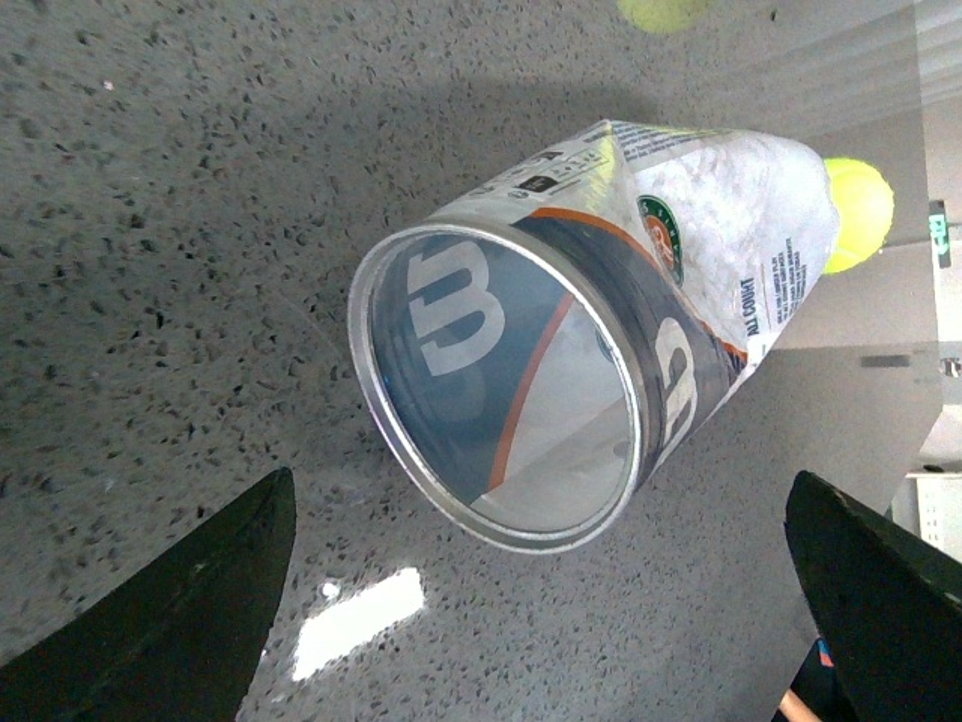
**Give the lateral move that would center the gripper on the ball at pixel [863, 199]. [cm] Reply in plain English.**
Best guess: 20.3 cm right.

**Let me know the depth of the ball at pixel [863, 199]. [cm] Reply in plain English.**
Its depth is about 32.8 cm.

